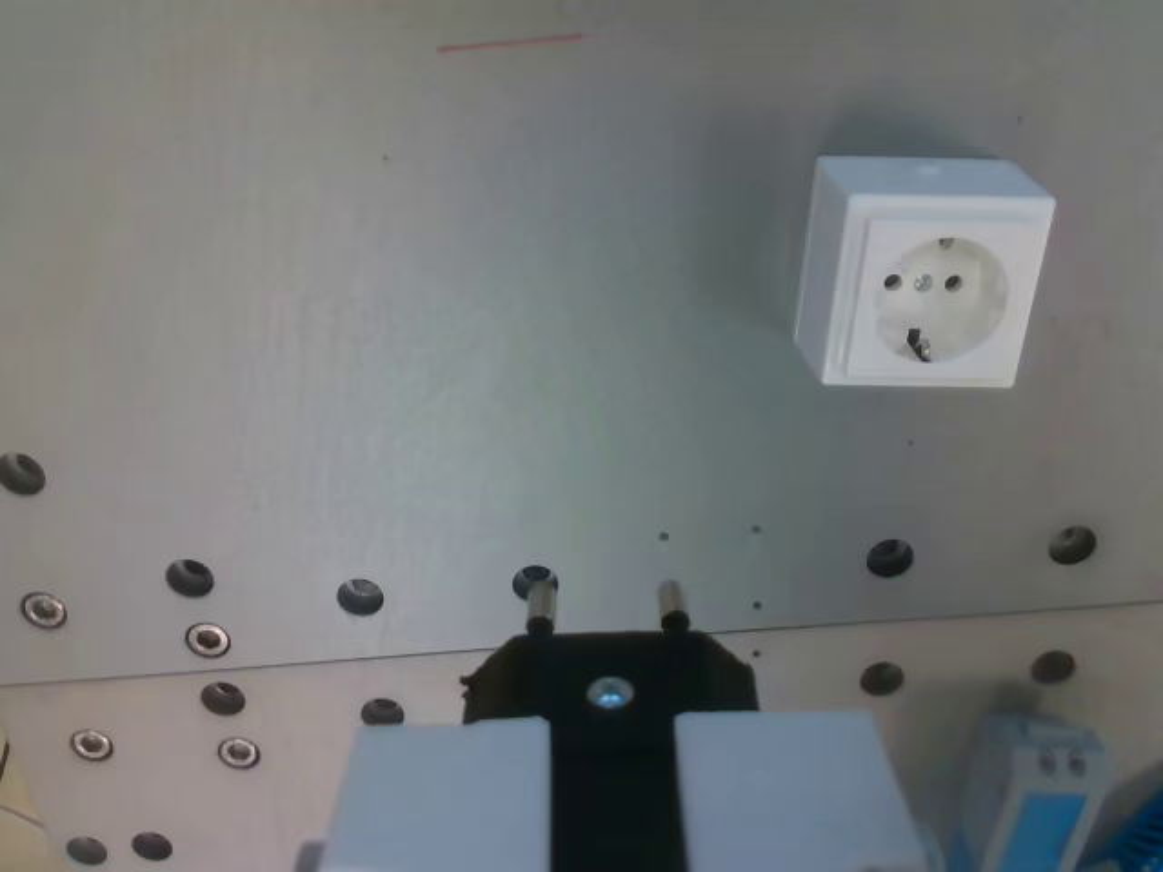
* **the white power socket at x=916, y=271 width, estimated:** 2.9 in.
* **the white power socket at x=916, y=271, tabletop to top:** 2.1 in.
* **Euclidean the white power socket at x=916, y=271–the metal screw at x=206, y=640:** 12.2 in.
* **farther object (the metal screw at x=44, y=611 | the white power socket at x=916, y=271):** The metal screw.
